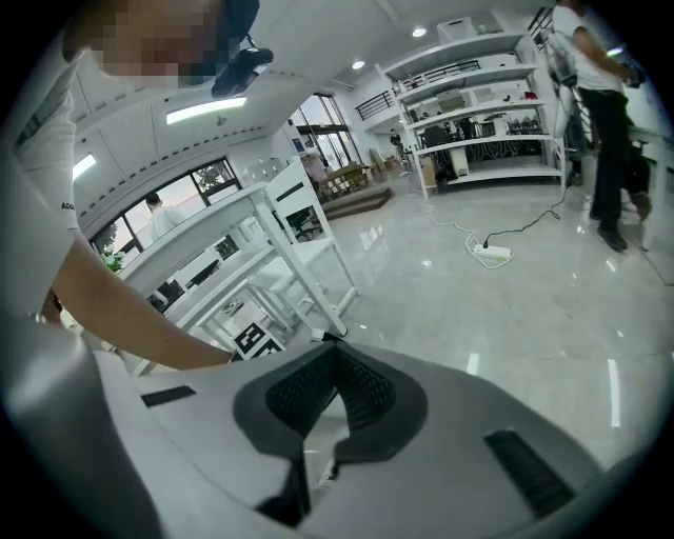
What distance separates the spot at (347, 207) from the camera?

Around 3127 mm.

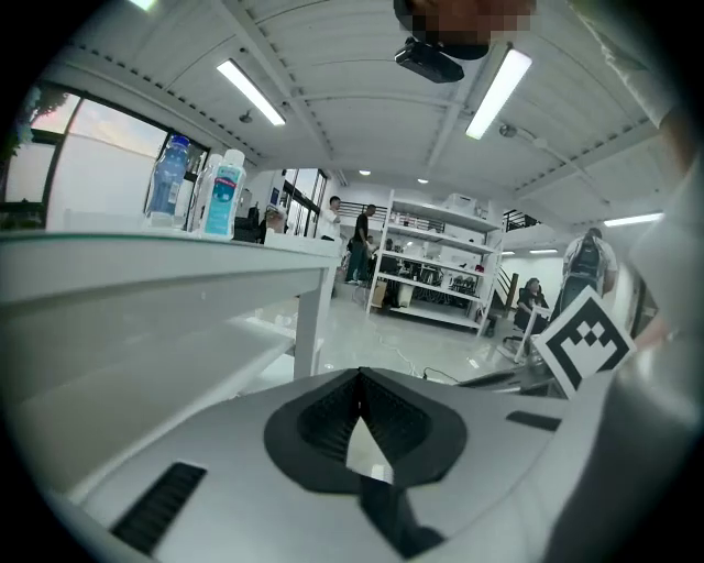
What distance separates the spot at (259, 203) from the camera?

Around 3761 mm.

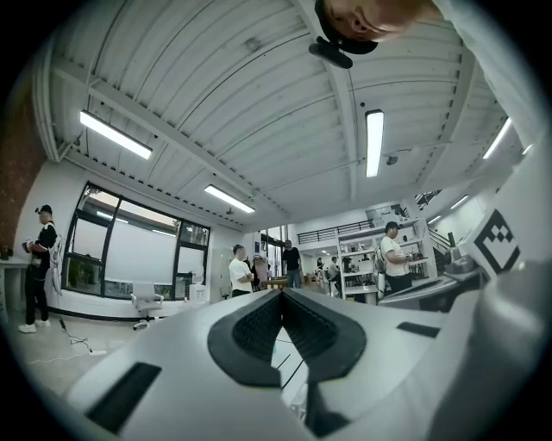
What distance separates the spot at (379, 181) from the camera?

Around 2513 mm.

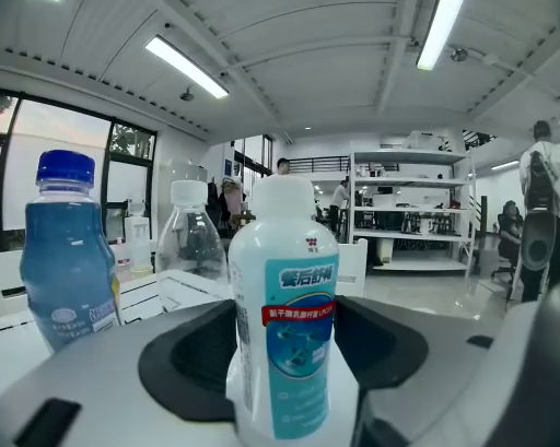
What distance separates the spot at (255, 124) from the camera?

Around 3154 mm.

